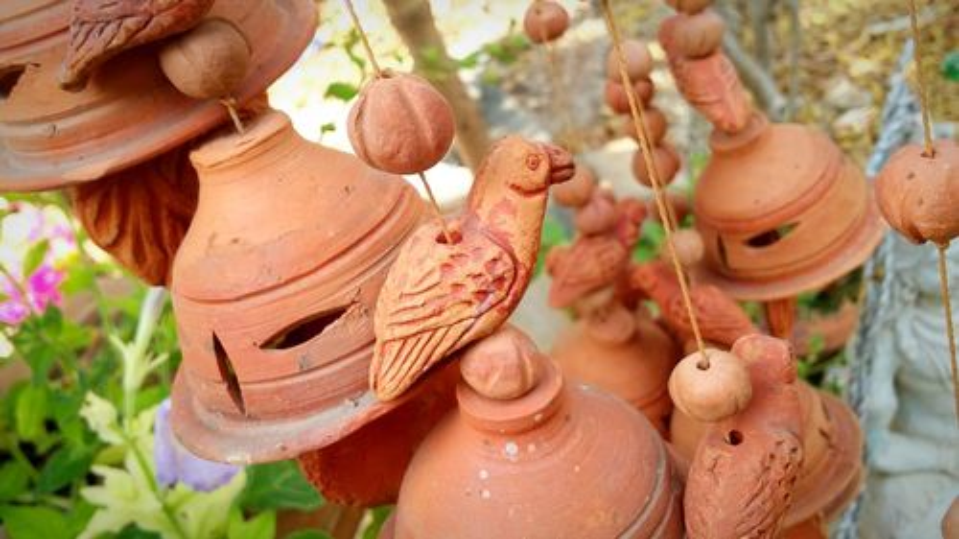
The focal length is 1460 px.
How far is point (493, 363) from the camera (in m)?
0.39
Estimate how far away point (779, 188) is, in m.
0.52
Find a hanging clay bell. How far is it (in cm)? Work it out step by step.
Location: (286, 300)
Opposite edges: (286, 119), (286, 457)
Size in pixels = 457 - 119 = 338 px
Actual size ~ 9.8 cm
Distance = focal length * actual size / size in pixels = 1460 * 9.8 / 338 = 42.3 cm
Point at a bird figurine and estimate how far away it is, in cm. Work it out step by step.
Location: (465, 265)
Opposite edges: (374, 392), (553, 146)
Size in pixels = sqrt((553 - 374)**2 + (392 - 146)**2) = 304 px
Actual size ~ 8.1 cm
Distance = focal length * actual size / size in pixels = 1460 * 8.1 / 304 = 38.9 cm
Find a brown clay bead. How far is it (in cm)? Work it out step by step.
Location: (401, 123)
Opposite edges: (350, 112), (453, 135)
Size in pixels = sqrt((453 - 350)**2 + (135 - 112)**2) = 106 px
Actual size ~ 2.7 cm
Distance = focal length * actual size / size in pixels = 1460 * 2.7 / 106 = 37.2 cm
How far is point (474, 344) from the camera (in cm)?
39.4
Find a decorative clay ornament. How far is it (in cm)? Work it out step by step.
Location: (536, 457)
Opposite edges: (421, 445), (674, 472)
Size in pixels = sqrt((674 - 421)**2 + (472 - 445)**2) = 254 px
Actual size ~ 7.0 cm
Distance = focal length * actual size / size in pixels = 1460 * 7.0 / 254 = 40.2 cm
